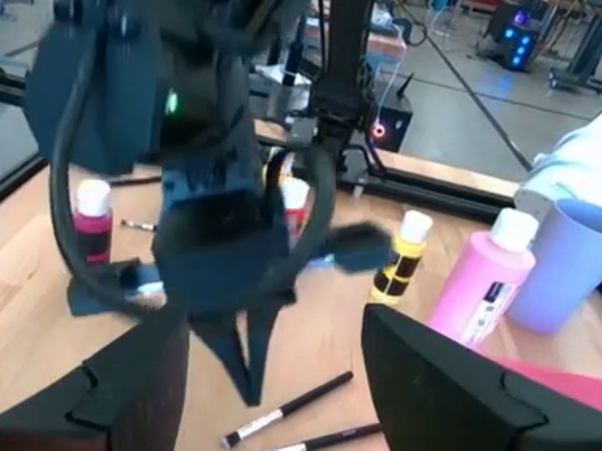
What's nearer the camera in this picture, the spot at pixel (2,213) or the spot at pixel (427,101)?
spot at pixel (2,213)
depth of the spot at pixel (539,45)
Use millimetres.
5547
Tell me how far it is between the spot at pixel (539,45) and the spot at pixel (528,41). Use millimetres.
141
